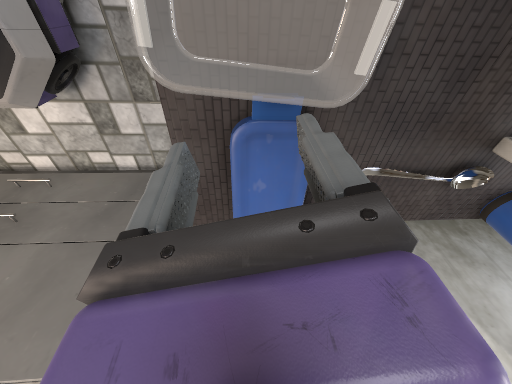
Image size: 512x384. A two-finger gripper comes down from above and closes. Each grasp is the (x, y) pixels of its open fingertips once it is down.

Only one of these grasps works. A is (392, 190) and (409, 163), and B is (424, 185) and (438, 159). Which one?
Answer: B

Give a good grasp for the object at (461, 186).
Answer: [[430, 180], [440, 165]]

